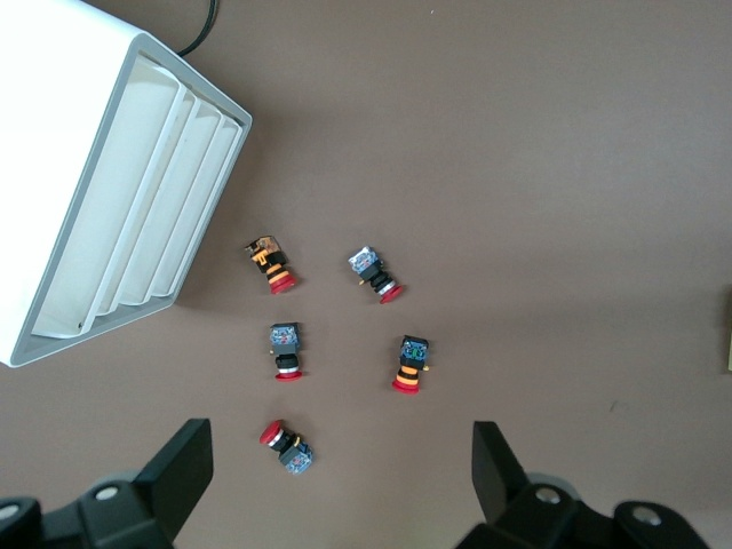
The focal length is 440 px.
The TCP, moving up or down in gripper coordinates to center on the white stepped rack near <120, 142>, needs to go 157 millimetres up.
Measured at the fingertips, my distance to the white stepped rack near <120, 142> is 327 millimetres.
